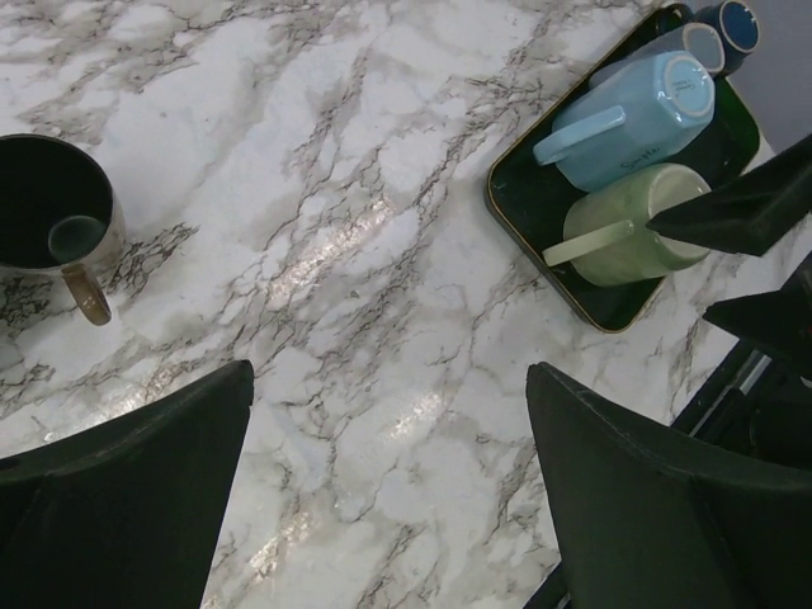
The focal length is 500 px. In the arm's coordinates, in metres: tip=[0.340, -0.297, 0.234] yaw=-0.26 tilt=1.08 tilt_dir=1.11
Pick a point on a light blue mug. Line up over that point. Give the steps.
Light blue mug: pixel (650, 111)
Spot straight below the gripper: (295, 387)
Offset right in the picture: about 0.229 m
Offset up in the picture: about 0.193 m
Picture right, in the arm's axes = (cos(yaw), sin(yaw)) = (cos(-0.26), sin(-0.26)) = (0.966, -0.257)
Picture up, in the arm's axes = (-sin(yaw), cos(yaw)) = (0.257, 0.966)
Move = offset right * picture right + offset up * picture up = 0.229 * (0.966, -0.257) + 0.193 * (0.257, 0.966) = (0.271, 0.128) m
Target = tip + move = (0.340, -0.297) + (0.271, 0.128) = (0.611, -0.169) m
Length of the move = sqrt(0.271^2 + 0.128^2) = 0.300 m
Lined up before the move (within 0.02 m)? 0.300 >= 0.02, so no
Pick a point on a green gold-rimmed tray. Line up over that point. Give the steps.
Green gold-rimmed tray: pixel (528, 197)
Spot straight below the gripper: (295, 387)
Offset right in the picture: about 0.191 m
Offset up in the picture: about 0.162 m
Picture right, in the arm's axes = (cos(yaw), sin(yaw)) = (cos(-0.26), sin(-0.26)) = (0.966, -0.257)
Picture up, in the arm's axes = (-sin(yaw), cos(yaw)) = (0.257, 0.966)
Move = offset right * picture right + offset up * picture up = 0.191 * (0.966, -0.257) + 0.162 * (0.257, 0.966) = (0.226, 0.107) m
Target = tip + move = (0.340, -0.297) + (0.226, 0.107) = (0.566, -0.190) m
Length of the move = sqrt(0.226^2 + 0.107^2) = 0.250 m
Lined up before the move (within 0.02 m)? 0.250 >= 0.02, so no
